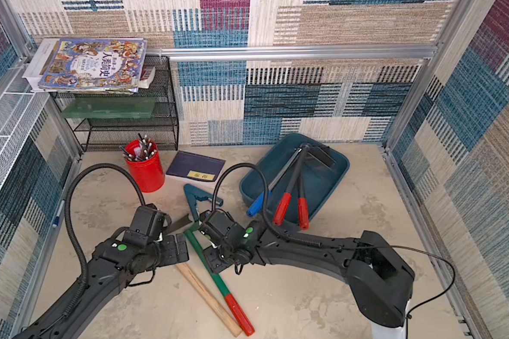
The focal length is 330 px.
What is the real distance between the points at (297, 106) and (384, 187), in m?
0.406
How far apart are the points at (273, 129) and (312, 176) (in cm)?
23.2
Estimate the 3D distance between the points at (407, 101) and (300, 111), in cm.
35.3
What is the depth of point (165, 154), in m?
1.224
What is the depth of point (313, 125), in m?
1.216
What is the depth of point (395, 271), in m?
0.511
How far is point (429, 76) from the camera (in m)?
1.014
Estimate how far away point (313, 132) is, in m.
1.240
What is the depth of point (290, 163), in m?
1.098
